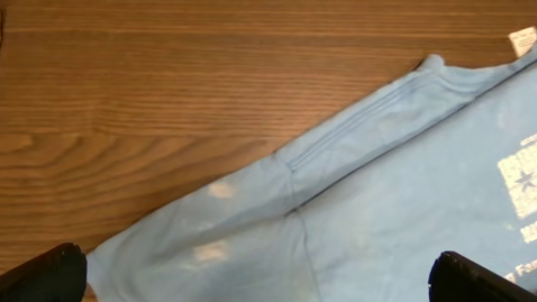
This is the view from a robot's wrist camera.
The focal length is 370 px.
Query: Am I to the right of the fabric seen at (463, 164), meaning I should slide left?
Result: no
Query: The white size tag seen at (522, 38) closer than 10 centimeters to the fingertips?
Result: no
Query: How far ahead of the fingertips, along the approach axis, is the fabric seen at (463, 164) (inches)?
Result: 7.5
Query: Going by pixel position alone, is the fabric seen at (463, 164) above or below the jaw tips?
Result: above
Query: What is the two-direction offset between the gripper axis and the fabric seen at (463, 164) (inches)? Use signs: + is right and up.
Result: (6.6, -3.2)
